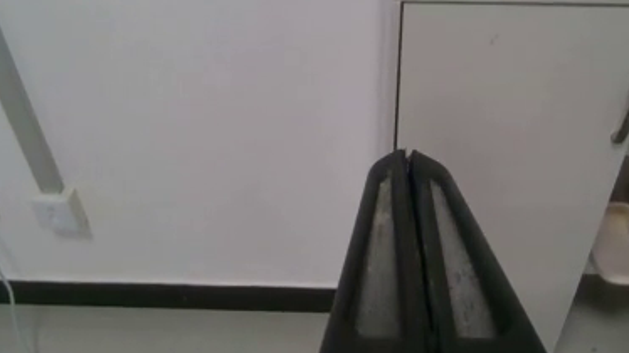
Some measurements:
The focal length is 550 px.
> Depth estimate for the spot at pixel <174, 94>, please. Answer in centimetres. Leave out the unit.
85.3
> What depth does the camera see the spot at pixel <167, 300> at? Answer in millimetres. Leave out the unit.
1126
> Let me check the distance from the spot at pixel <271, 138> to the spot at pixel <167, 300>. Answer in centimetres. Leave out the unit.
45.2
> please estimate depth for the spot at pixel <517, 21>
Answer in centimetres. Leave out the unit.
45.8
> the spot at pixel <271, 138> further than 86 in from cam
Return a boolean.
false
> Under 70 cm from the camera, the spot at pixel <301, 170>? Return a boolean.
false
